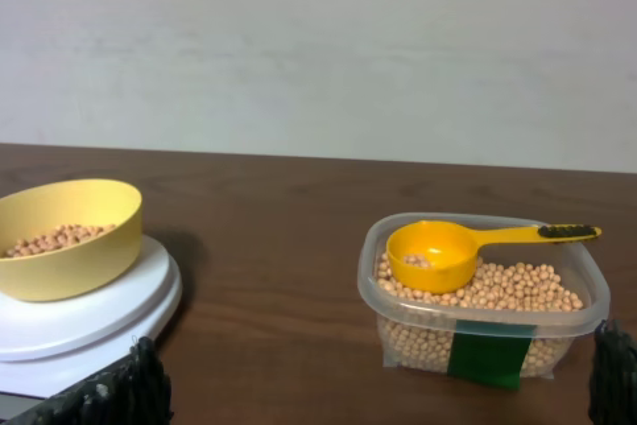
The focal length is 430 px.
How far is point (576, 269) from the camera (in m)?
0.30
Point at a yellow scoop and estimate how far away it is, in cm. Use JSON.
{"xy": [443, 242], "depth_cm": 32.4}
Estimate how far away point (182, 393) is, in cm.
28.1
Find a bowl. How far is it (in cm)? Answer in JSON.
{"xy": [57, 275], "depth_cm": 27.7}
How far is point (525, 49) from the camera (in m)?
0.52
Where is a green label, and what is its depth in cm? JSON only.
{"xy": [487, 357], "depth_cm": 27.1}
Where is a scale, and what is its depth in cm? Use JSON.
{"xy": [30, 347], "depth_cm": 26.5}
